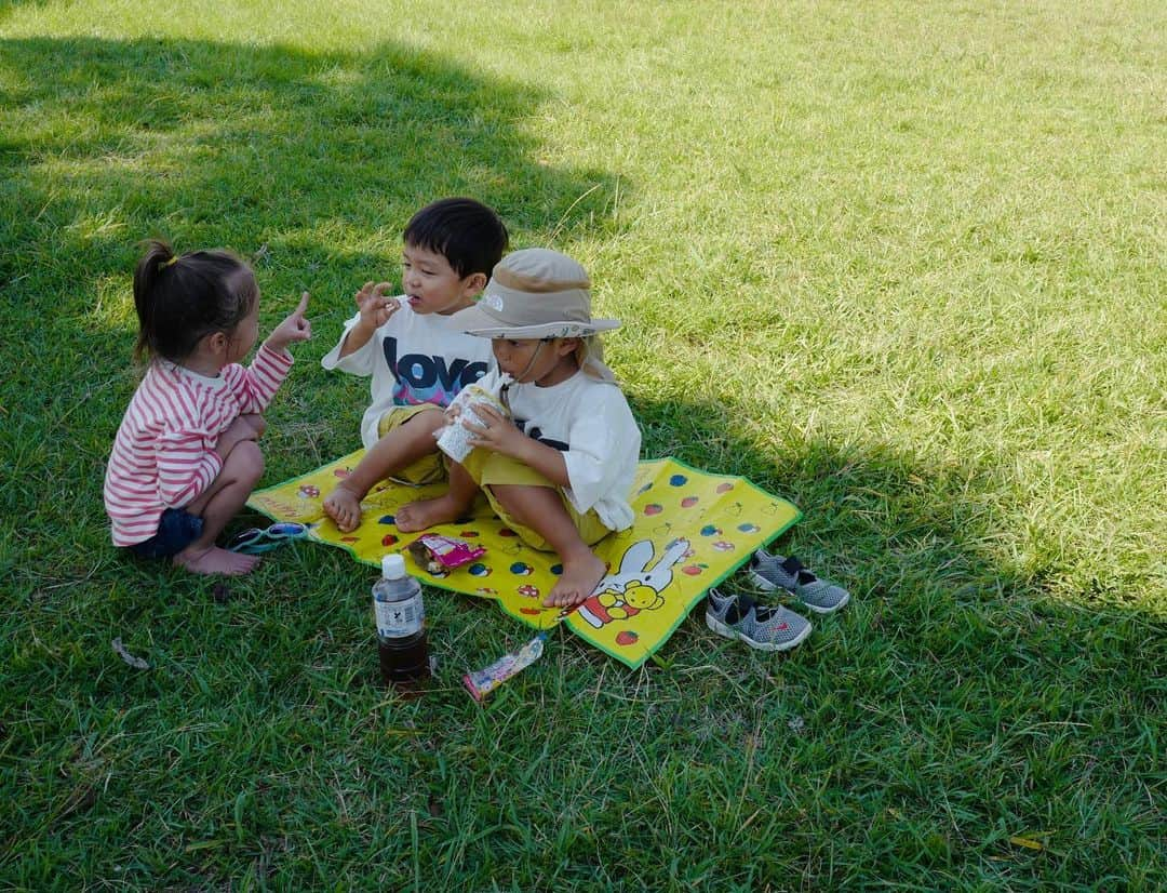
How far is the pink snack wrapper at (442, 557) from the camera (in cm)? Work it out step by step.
Edge pixels: (408, 546), (479, 560)
Actual size across the line of sight ≈ 22.4 cm
Size in the image = √((479 - 408)² + (560 - 546)²) = 72 px
Focal length ≈ 990 px
Depth = focal length × actual size / size in the image = 990 × 22.4 / 72 = 308.0 cm
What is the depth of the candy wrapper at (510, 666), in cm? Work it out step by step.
Edge pixels: (466, 690), (547, 636)
Actual size across the line of sight ≈ 25.8 cm
Size in the image = √((547 - 466)² + (690 - 636)²) = 97 px
Depth = focal length × actual size / size in the image = 990 × 25.8 / 97 = 263.3 cm
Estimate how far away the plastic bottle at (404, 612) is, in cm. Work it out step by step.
Edge pixels: (392, 553), (408, 688)
Actual size across the line of sight ≈ 34.0 cm
Size in the image = √((408 - 392)² + (688 - 553)²) = 136 px
Depth = focal length × actual size / size in the image = 990 × 34.0 / 136 = 247.5 cm
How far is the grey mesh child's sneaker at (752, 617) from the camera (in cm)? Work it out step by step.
Edge pixels: (706, 606), (809, 636)
Actual size across the line of sight ≈ 29.8 cm
Size in the image = √((809 - 706)² + (636 - 606)²) = 107 px
Depth = focal length × actual size / size in the image = 990 × 29.8 / 107 = 275.7 cm
